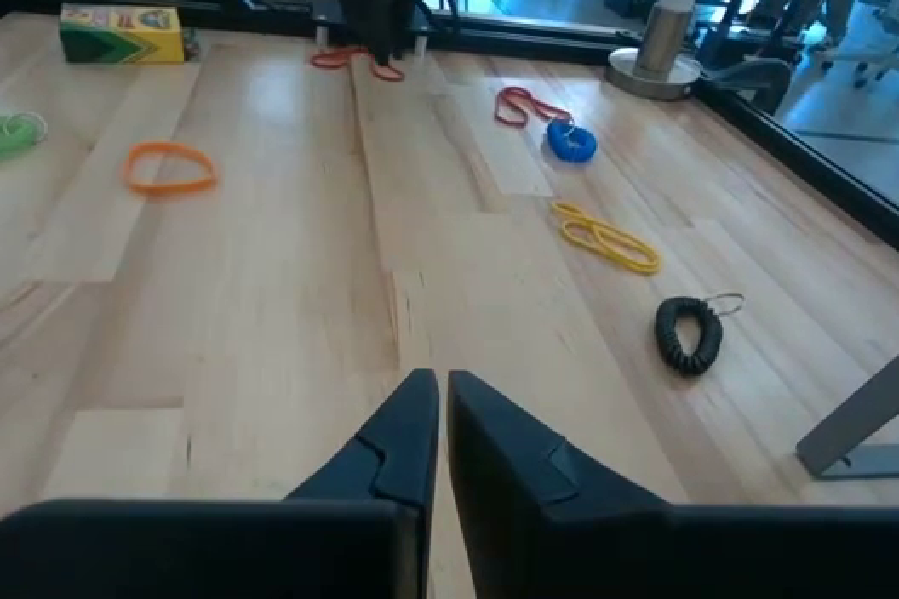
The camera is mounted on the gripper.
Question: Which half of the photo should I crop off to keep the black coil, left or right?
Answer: left

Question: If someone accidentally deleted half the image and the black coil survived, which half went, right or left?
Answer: left

